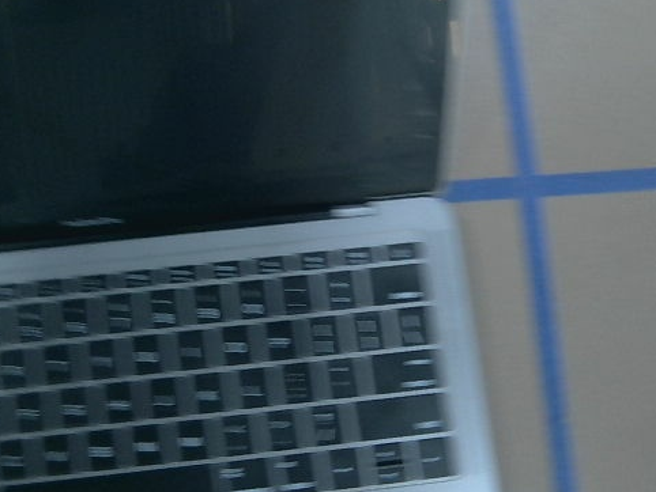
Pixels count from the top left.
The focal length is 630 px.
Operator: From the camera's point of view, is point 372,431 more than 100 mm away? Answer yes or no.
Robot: yes
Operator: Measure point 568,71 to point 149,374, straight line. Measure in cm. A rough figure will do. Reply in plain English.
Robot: Between point 568,71 and point 149,374, the distance is 23 cm.
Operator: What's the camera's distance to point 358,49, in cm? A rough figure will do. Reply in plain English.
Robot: In this image, the depth of point 358,49 is roughly 29 cm.
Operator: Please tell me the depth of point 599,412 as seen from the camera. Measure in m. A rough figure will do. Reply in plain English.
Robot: The range from the camera to point 599,412 is 0.28 m.
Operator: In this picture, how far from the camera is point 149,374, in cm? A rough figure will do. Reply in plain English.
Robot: Looking through the camera, point 149,374 is about 27 cm away.
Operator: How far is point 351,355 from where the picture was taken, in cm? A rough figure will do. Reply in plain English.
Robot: Point 351,355 appears at a camera distance of 27 cm.
